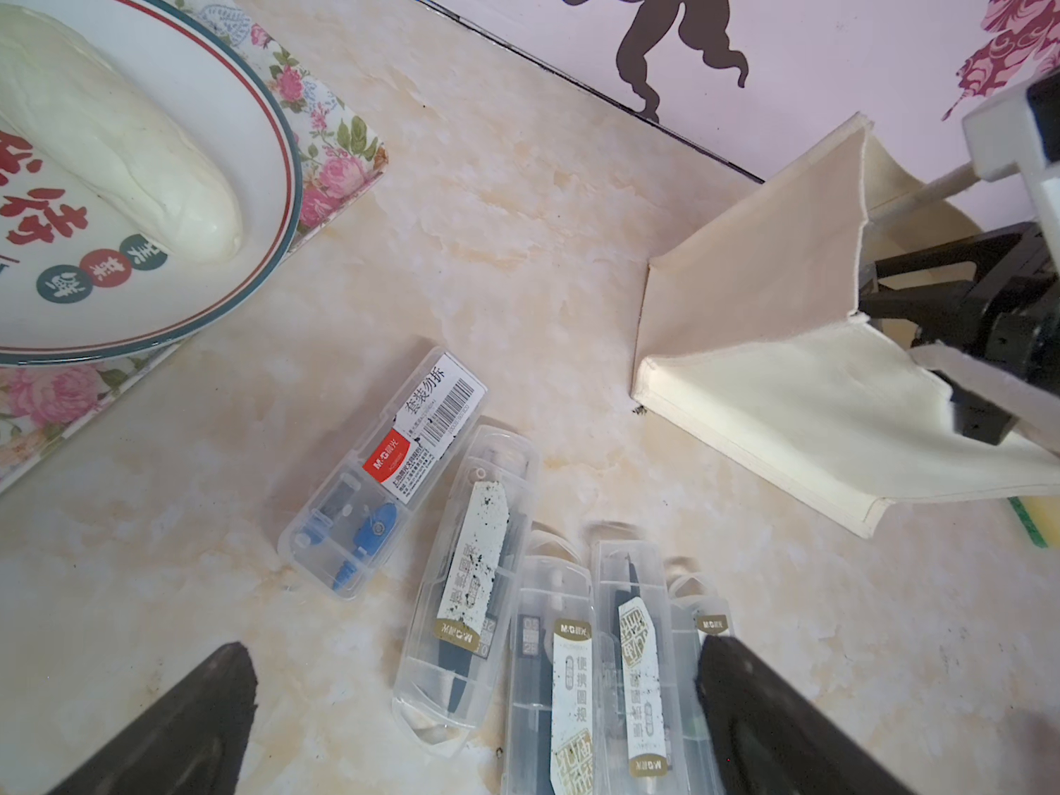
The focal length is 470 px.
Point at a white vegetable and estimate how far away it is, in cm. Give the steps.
Location: (32, 68)
Endpoints: (63, 166), (133, 85)
Span in pixels = √((133 − 63)² + (166 − 85)²) = 107 px
Physical span ≈ 4.2 cm
Depth = focal length × physical span ÷ span in pixels = 470 × 4.2 ÷ 107 = 18.4 cm
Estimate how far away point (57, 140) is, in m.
0.181
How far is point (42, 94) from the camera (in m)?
0.178
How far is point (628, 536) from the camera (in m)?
0.284
